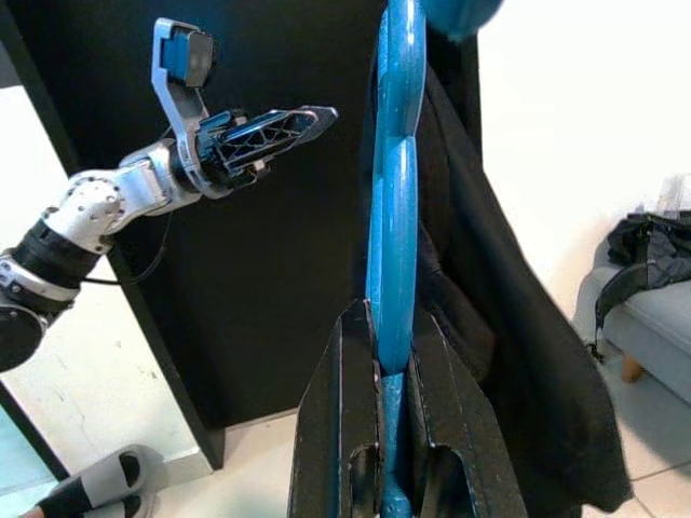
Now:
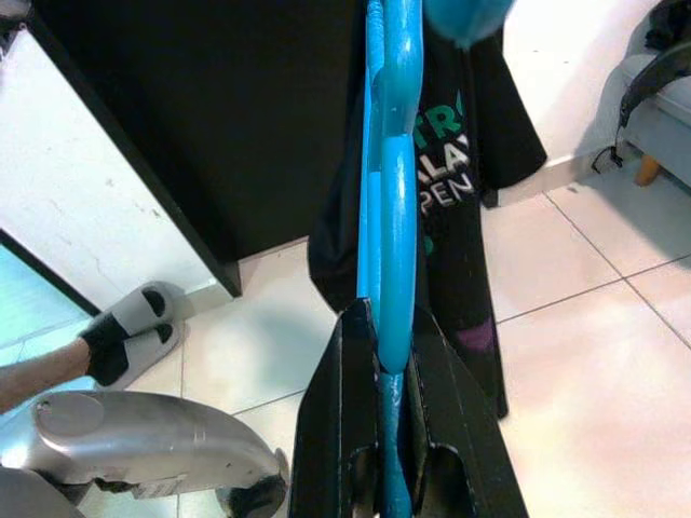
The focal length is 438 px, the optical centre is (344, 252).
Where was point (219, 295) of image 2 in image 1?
[199, 466]
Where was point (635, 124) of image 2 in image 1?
[611, 326]
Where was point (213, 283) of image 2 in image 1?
[195, 452]
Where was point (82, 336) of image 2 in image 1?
[41, 504]
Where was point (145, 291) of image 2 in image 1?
[122, 456]
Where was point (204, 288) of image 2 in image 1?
[185, 457]
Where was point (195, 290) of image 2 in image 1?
[175, 459]
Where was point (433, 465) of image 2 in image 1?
on the gripper
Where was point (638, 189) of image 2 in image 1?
[625, 385]
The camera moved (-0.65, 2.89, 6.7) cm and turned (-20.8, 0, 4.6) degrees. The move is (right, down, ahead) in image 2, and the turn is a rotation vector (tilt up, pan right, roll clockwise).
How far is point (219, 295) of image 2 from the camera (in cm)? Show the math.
Same point in image 1: (199, 466)
Lens distortion: small
With the camera's turn undone = (199, 466) rotated by (20.8, 0, -4.6) degrees = (224, 302)
Shift in y = 302 - 295 = 7 px, too small to triangulate
Estimated depth ~ 124.6 cm
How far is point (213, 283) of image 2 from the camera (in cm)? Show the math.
Same point in image 1: (195, 452)
Lens distortion: small
With the camera's turn undone = (195, 452) rotated by (20.8, 0, -4.6) degrees = (218, 291)
Shift in y = 291 - 283 = 8 px, too small to triangulate
Estimated depth ~ 121.7 cm
